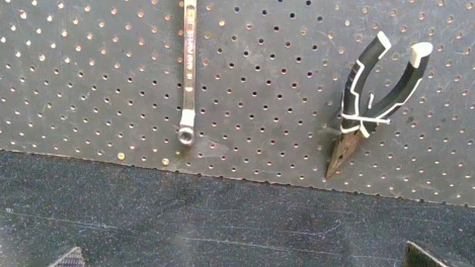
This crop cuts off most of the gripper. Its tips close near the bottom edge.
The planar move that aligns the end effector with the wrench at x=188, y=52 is 0.060 metres to the left and 0.013 metres up.
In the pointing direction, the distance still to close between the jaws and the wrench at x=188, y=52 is 0.242 metres.
